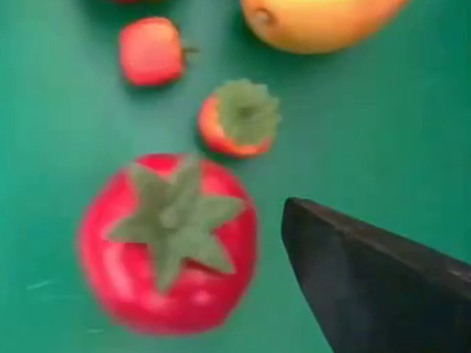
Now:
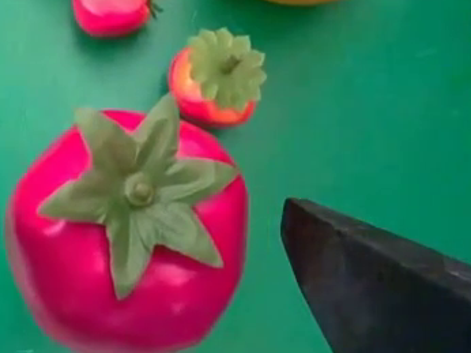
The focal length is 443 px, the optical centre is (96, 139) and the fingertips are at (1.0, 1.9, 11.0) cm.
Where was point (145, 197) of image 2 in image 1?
[176, 223]
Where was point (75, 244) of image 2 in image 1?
[128, 257]
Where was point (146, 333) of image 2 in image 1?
[181, 318]
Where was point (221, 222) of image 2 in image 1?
[234, 241]
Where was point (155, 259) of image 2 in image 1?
[185, 267]
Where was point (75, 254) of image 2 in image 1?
[129, 264]
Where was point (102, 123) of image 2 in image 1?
[144, 172]
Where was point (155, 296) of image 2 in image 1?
[186, 293]
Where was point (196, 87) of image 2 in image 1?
[220, 130]
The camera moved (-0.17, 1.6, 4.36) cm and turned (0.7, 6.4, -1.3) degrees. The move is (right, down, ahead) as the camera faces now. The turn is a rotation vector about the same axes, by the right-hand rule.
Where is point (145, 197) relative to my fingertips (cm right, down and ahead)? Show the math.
In image 1: (176, 223)
Lens distortion: small
Without the rotation = (176, 223) rotated by (-0.7, -6.4, 1.3) degrees = (124, 229)
Shift in y = 229 - 197 = 32 px
Pixels from centre = 229 - 139 = 90 px
Depth = (focal length * move down - pixels from centre * move ahead) / shift = (443 * 1.6 - 90 * 4.36) / 32 = (708.8 - 392.4) / 32 = 316.4 / 32 = 9.9 cm
Right of the camera = (x - centre x) * depth / focal length = (145 - 96) * 9.9 / 443 = 1.1 cm
Down from the camera = (y - centre y) * depth / focal length = (197 - 139) * 9.9 / 443 = 1.3 cm
Offset = (right, down, depth) - fingertips = (1.1, 1.3, 9.9) - (1.0, 1.9, 11.0) = (0.1, -0.6, -1.1) cm
If I closed now, would that point be between the fingertips? yes
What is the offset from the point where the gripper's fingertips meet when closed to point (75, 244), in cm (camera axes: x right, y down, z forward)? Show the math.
In image 1: (128, 257)
Lens distortion: small
Without the rotation = (128, 257) rotated by (-0.7, -6.4, 1.3) degrees = (76, 263)
Shift in y = 263 - 244 = 19 px
Pixels from centre = 263 - 139 = 124 px
Depth = (focal length * move down - pixels from centre * move ahead) / shift = (443 * 1.6 - 124 * 4.36) / 19 = (708.8 - 540.64) / 19 = 168.16 / 19 = 8.9 cm
Right of the camera = (x - centre x) * depth / focal length = (75 - 96) * 8.9 / 443 = -0.4 cm
Down from the camera = (y - centre y) * depth / focal length = (244 - 139) * 8.9 / 443 = 2.1 cm
Offset = (right, down, depth) - fingertips = (-0.4, 2.1, 8.9) - (1.0, 1.9, 11.0) = (-1.4, 0.2, -2.1) cm
If I closed now, would that point be between the fingertips? yes
